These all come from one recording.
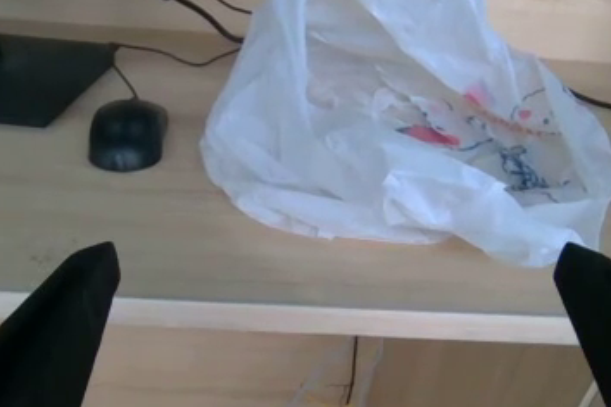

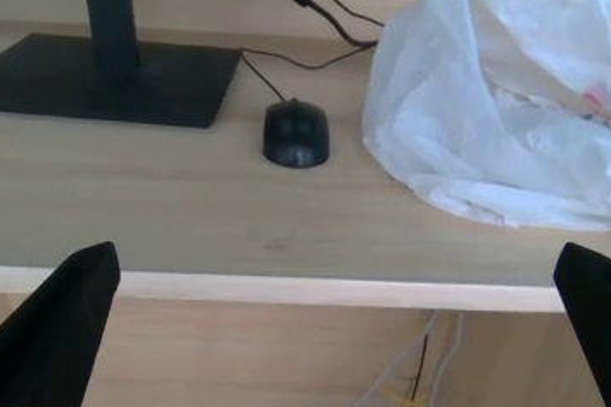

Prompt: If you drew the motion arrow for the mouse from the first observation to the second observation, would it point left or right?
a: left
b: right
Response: b

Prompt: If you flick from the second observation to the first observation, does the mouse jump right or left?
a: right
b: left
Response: b

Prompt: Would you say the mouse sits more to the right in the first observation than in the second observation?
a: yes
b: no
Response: b

